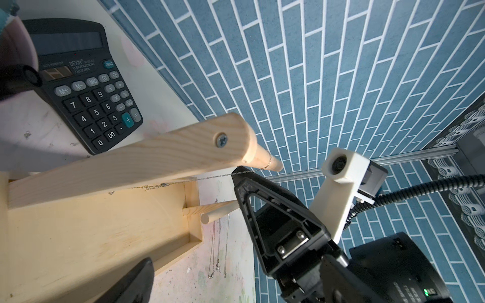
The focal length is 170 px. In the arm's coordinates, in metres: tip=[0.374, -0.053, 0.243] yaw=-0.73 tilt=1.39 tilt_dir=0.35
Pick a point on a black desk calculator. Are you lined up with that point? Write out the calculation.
Black desk calculator: pixel (85, 90)
Spot straight below the gripper: (20, 269)
Gap right in the picture ≈ -0.044 m, ignoring height (the point only appears right of the landing spot because of the viewpoint)
Gap up in the picture ≈ 0.194 m
Picture right, in the arm's axes = (cos(yaw), sin(yaw)) = (cos(-0.73), sin(-0.73)) = (0.745, -0.667)
Picture up, in the arm's axes = (-sin(yaw), cos(yaw)) = (0.667, 0.745)
Move = gap right · picture right + gap up · picture up = -0.044 · (0.745, -0.667) + 0.194 · (0.667, 0.745) = (0.097, 0.174) m
Target = tip + move = (0.374, -0.053) + (0.097, 0.174) = (0.471, 0.121) m
Distance to move = √(0.097² + 0.174²) = 0.199 m
Lined up (within 0.02 m)? 0.199 ≥ 0.02, so no
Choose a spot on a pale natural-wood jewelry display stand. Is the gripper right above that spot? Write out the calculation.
Pale natural-wood jewelry display stand: pixel (76, 234)
Spot straight below the gripper: (20, 269)
Gap right in the picture ≈ 0.033 m
Gap up in the picture ≈ 0.037 m
Picture right, in the arm's axes = (cos(yaw), sin(yaw)) = (cos(-0.73), sin(-0.73)) = (0.745, -0.667)
Picture up, in the arm's axes = (-sin(yaw), cos(yaw)) = (0.667, 0.745)
Move = gap right · picture right + gap up · picture up = 0.033 · (0.745, -0.667) + 0.037 · (0.667, 0.745) = (0.049, 0.006) m
Target = tip + move = (0.374, -0.053) + (0.049, 0.006) = (0.423, -0.047) m
Distance to move = √(0.049² + 0.006²) = 0.049 m
Lined up (within 0.02 m)? 0.049 ≥ 0.02, so no
